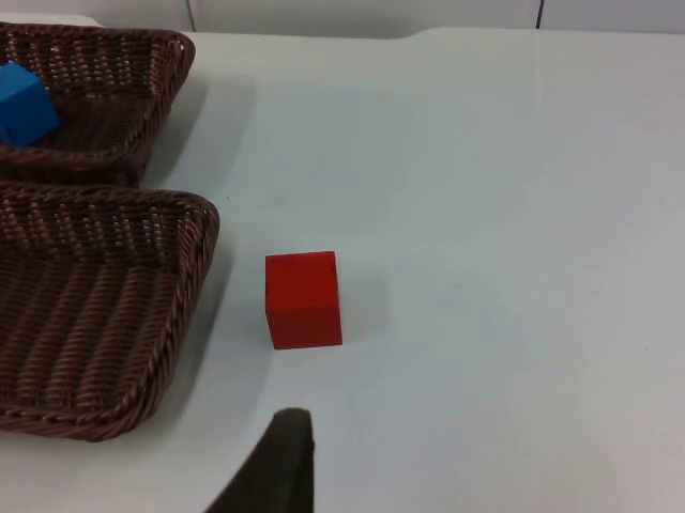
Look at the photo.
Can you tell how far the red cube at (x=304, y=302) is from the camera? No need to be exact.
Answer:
0.43 metres
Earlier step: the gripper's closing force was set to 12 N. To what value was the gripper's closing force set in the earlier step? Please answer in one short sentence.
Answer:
The closing force was set to 12 N.
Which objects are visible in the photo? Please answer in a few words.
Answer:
Two wicker baskets, two blocks, a gripper finger
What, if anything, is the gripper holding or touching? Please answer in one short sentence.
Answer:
The gripper does not appear to be holding or touching anything.
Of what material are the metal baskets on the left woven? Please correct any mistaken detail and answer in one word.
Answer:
Wicker
